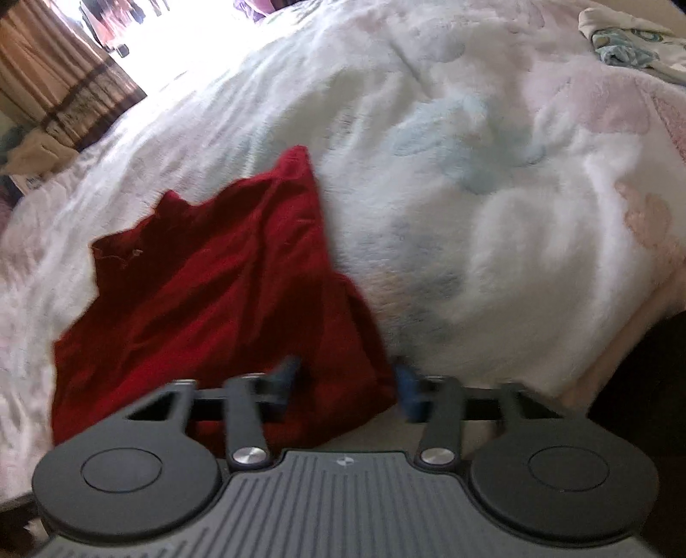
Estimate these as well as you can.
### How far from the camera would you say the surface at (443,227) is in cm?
16.1

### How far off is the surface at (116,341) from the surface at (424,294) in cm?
30.8

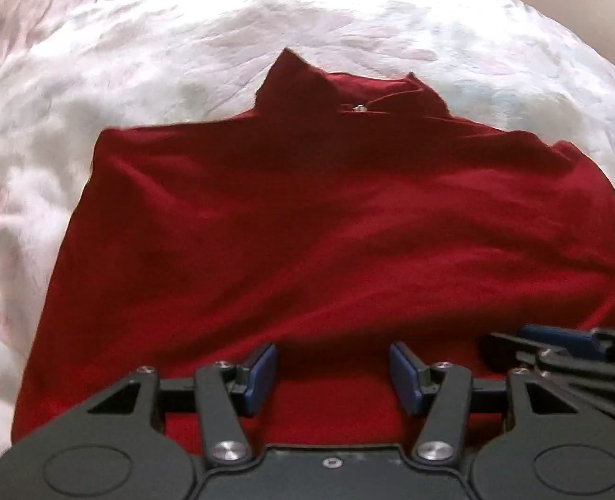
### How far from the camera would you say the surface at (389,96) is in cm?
27.7

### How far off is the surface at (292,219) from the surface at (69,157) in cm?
24.8

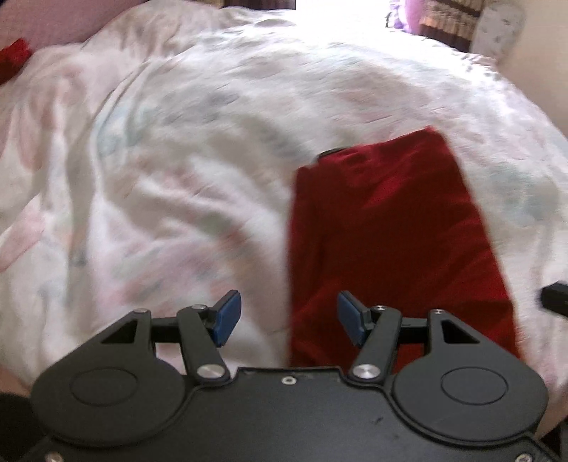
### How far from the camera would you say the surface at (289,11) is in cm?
109.6

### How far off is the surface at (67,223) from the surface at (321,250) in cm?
33.7

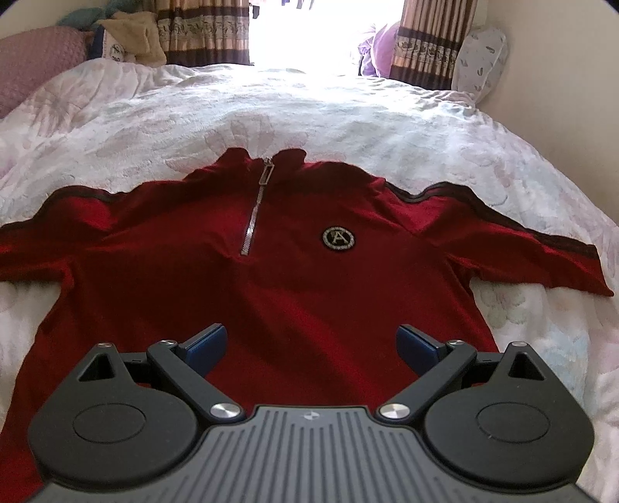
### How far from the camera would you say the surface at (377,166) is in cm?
45.3

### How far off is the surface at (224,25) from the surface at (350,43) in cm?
125.0

